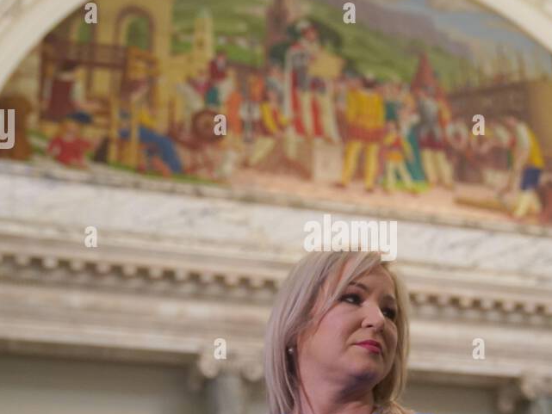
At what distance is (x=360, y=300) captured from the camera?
235cm

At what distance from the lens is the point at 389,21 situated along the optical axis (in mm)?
15562

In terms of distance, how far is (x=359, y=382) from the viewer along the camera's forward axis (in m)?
2.31

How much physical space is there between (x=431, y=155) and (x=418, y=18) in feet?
7.57

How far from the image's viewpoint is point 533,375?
12320mm

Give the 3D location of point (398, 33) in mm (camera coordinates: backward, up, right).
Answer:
(-15526, 2555, 1805)

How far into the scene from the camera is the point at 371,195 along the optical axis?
14119 mm

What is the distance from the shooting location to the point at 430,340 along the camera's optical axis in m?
12.1

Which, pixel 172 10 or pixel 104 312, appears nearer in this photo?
pixel 104 312

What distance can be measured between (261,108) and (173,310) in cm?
382

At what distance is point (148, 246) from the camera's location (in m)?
11.4

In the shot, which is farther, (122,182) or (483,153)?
(483,153)

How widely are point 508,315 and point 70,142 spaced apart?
19.2 feet

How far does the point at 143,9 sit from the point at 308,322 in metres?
12.6

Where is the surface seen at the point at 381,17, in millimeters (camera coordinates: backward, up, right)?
(-15520, 2774, 1549)

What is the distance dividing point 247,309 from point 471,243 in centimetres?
307

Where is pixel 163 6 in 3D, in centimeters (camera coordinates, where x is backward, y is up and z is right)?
(-1456, 271, -152)

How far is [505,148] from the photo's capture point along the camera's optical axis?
15229 mm

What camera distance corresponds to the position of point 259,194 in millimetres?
12442

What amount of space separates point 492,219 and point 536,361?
2.73 metres

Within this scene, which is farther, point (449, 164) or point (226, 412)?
point (449, 164)
